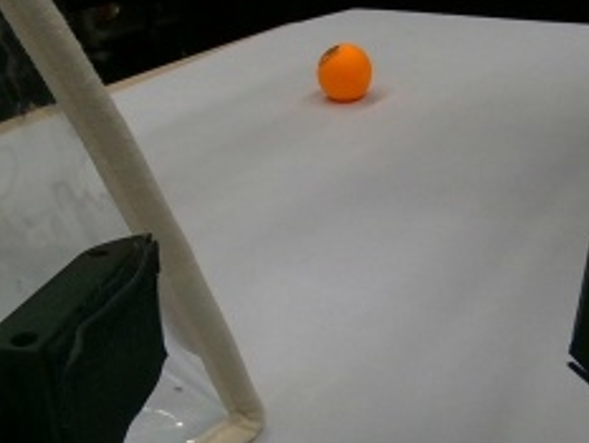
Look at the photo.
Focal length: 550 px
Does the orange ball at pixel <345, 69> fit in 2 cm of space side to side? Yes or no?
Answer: No
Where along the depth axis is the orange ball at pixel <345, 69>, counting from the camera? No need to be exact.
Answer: Around 39 cm
